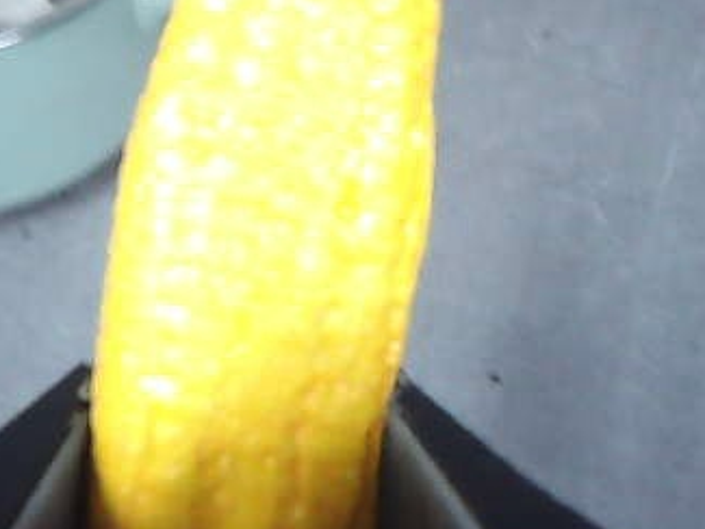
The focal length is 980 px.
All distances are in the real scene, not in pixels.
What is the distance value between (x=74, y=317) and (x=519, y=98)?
297 millimetres

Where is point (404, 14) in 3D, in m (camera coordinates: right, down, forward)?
(0.006, -0.027, 0.106)

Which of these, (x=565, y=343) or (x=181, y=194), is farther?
(x=565, y=343)

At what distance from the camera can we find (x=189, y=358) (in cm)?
9.9

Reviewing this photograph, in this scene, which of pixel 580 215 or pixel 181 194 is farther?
pixel 580 215

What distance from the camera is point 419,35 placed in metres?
0.107

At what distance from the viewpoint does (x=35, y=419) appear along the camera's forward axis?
0.354 feet

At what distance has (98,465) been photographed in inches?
4.19

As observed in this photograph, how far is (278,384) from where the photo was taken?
101 millimetres

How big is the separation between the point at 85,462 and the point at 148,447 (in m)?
0.015

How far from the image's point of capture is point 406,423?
11.4 cm

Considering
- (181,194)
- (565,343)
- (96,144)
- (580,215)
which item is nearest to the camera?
(181,194)

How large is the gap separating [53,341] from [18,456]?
0.386m

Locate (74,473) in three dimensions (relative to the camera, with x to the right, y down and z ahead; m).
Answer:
(-0.031, 0.023, 0.108)

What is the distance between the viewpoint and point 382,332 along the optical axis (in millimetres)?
105

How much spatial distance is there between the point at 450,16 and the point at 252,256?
0.555 metres

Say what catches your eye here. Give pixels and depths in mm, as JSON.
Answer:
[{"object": "yellow corn", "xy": [270, 248], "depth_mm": 100}]

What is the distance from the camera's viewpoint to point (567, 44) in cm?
63.0
